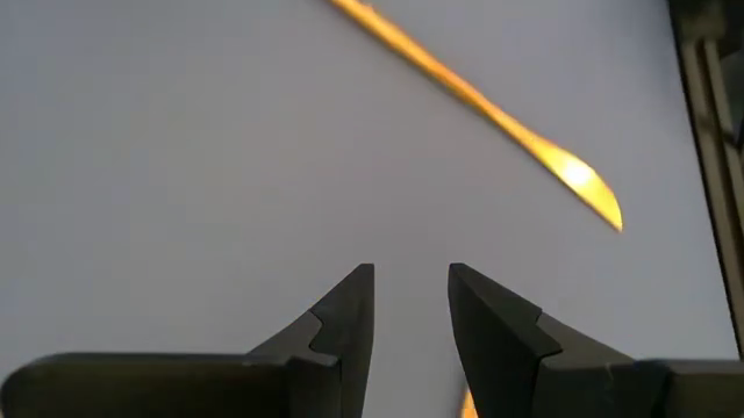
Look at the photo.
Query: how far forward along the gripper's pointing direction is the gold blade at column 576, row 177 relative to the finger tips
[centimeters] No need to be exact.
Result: Approx. 8 cm.
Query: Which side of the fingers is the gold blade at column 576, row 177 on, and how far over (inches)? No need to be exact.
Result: Estimate: 3 in right.
